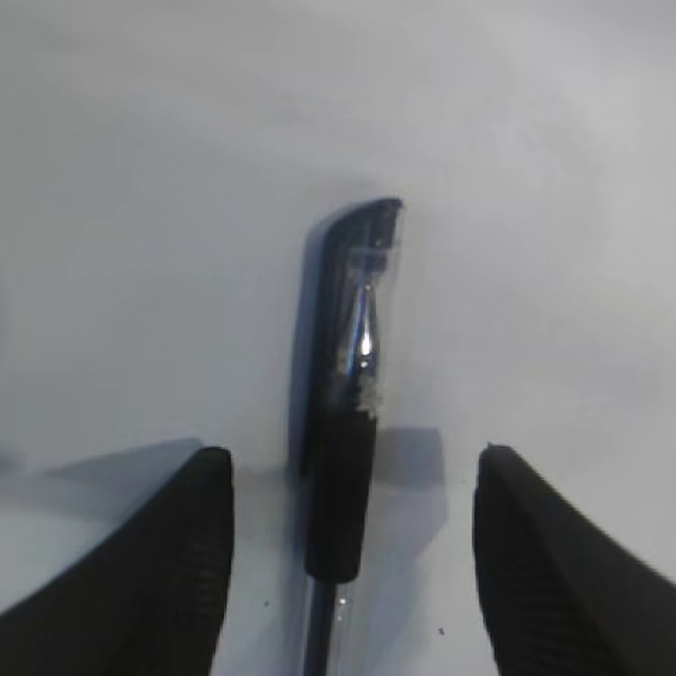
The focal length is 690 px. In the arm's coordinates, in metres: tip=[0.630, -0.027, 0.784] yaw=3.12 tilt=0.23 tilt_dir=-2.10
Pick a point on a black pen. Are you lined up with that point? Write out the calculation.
Black pen: at (349, 409)
Where the gripper would land: (356, 495)
Offset right in the image ~ -0.001 m
Offset up in the image ~ 0.016 m
Image right, in the arm's axes = (cos(yaw), sin(yaw)) = (cos(3.12), sin(3.12)) = (-1.000, 0.022)
Image up, in the arm's axes = (-sin(yaw), cos(yaw)) = (-0.022, -1.000)
Move = offset right * image right + offset up * image up = -0.001 * (-1.000, 0.022) + 0.016 * (-0.022, -1.000) = (0.001, -0.016) m
Goal = tip + move = (0.630, -0.027) + (0.001, -0.016) = (0.631, -0.043) m
Distance to move = sqrt(0.001**2 + (-0.016)**2) = 0.016 m
Lined up (within 0.02 m)? 0.016 < 0.02, so yes
